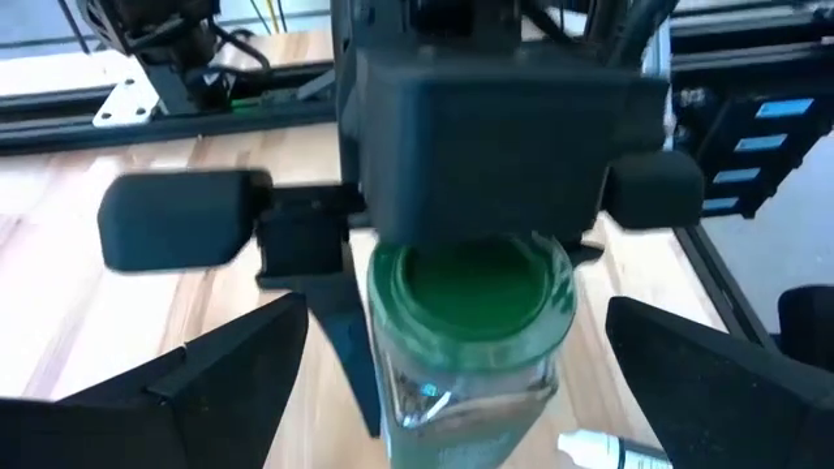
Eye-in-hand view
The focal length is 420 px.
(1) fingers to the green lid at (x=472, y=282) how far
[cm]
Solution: 3.0 centimetres
